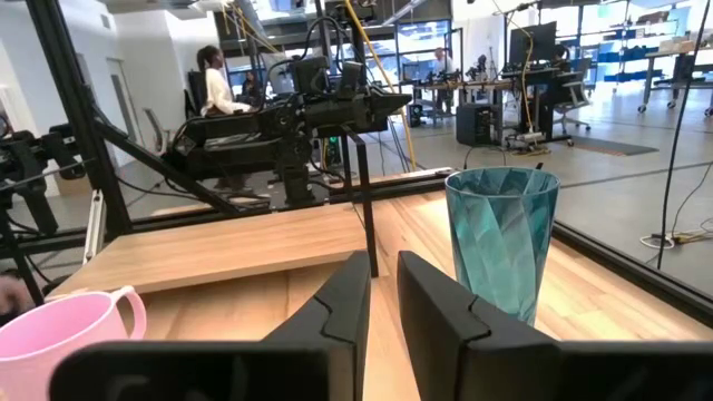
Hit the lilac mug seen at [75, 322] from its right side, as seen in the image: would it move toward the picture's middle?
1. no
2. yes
1
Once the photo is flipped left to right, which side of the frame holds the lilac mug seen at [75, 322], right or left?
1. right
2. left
1
